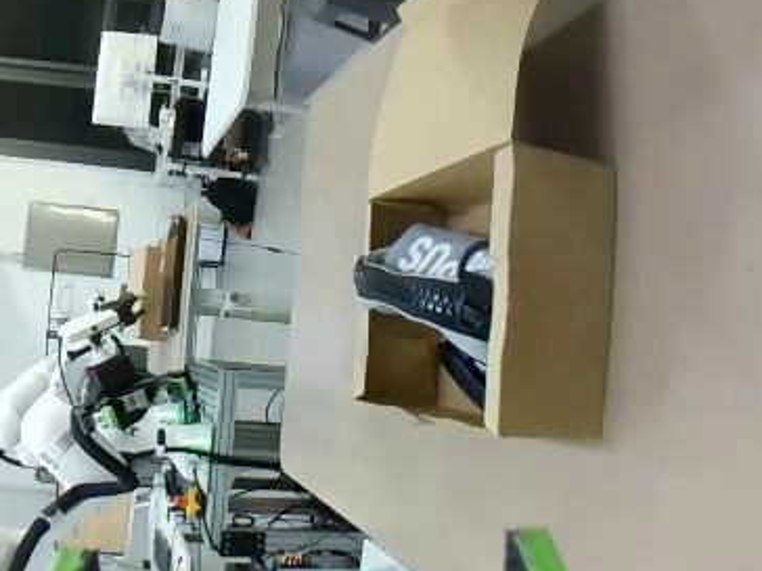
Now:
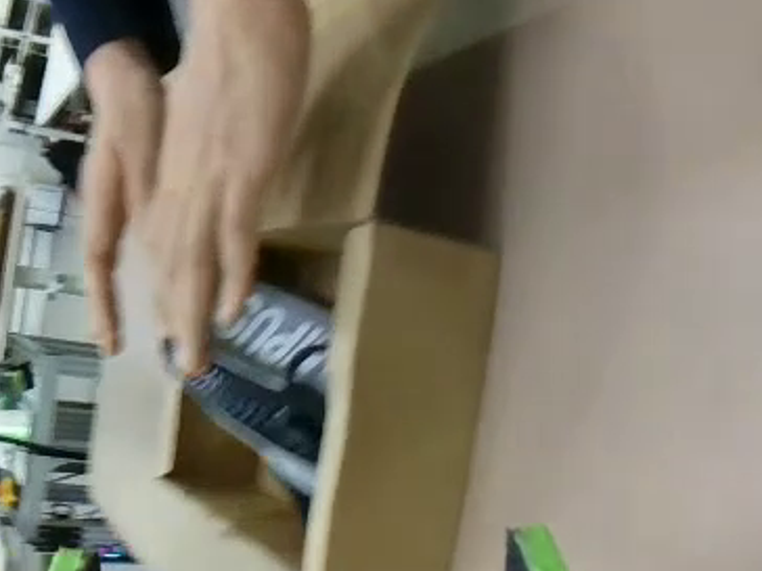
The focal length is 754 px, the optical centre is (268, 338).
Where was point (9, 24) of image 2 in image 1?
[158, 69]
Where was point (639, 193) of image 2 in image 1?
[708, 100]
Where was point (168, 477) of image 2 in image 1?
[363, 398]
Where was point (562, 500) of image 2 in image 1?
[680, 345]
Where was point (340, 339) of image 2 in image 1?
[497, 234]
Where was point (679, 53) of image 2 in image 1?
out of view
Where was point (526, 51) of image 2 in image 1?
[618, 13]
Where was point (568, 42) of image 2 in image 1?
[646, 0]
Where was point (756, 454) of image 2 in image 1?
out of view
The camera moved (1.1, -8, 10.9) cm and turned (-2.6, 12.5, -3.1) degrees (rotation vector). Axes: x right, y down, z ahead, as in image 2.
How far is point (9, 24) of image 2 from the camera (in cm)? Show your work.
Match in image 1: (158, 69)
Lens distortion: too large to triangulate
Depth by eye ≈ 449.8 cm
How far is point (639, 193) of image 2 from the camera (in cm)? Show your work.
Match in image 1: (708, 100)
Lens distortion: too large to triangulate
Depth by eye ≈ 30.6 cm
